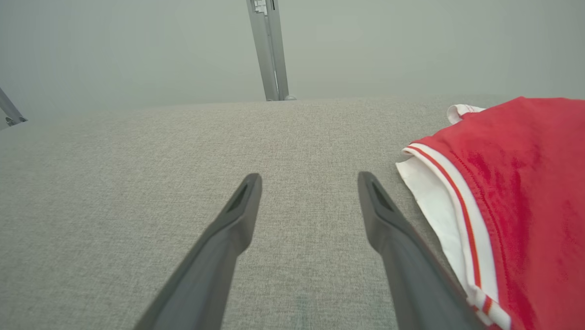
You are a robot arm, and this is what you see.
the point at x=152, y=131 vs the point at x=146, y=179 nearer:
point at x=146, y=179
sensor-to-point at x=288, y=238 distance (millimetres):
193
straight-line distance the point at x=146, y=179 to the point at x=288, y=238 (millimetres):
178
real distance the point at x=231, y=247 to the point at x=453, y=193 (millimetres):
163
